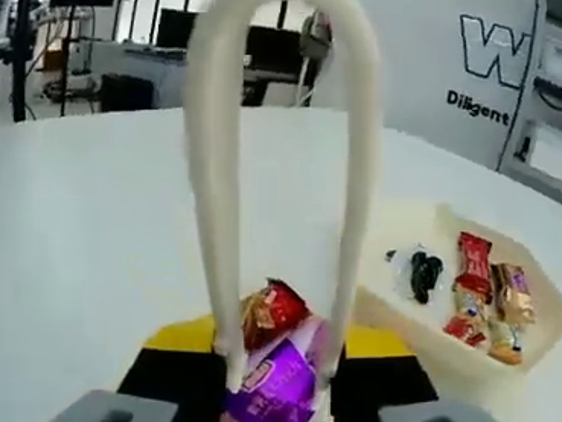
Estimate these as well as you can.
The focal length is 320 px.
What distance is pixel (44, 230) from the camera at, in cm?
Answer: 18.8cm.
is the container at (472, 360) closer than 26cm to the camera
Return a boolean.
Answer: True
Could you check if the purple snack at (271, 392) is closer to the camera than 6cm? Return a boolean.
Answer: False
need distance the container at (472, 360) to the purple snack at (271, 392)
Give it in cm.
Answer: 10.3cm.
